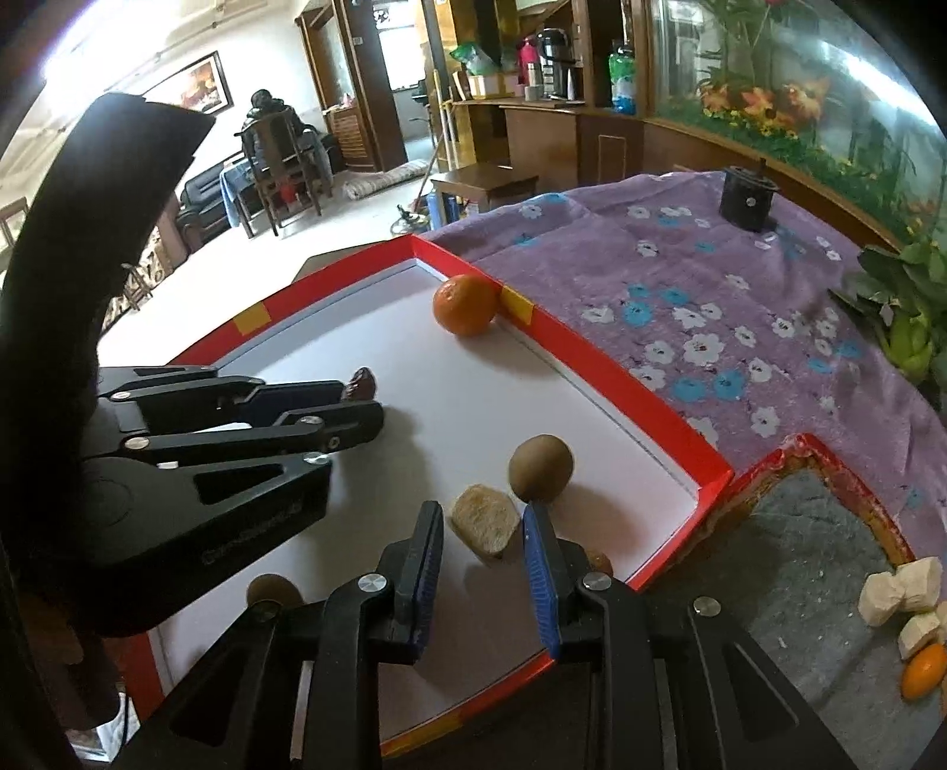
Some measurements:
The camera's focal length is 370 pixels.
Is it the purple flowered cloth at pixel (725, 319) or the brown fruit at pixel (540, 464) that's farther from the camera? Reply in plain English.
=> In terms of distance to the camera, between the purple flowered cloth at pixel (725, 319) and the brown fruit at pixel (540, 464) the larger belongs to the purple flowered cloth.
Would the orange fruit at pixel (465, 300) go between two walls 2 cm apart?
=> No.
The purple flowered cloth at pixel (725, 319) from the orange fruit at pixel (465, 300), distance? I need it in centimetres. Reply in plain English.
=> A straight line from the purple flowered cloth at pixel (725, 319) to the orange fruit at pixel (465, 300) would be 17.2 cm long.
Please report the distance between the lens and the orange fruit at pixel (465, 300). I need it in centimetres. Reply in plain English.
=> The scene depth at the orange fruit at pixel (465, 300) is 18.5 cm.
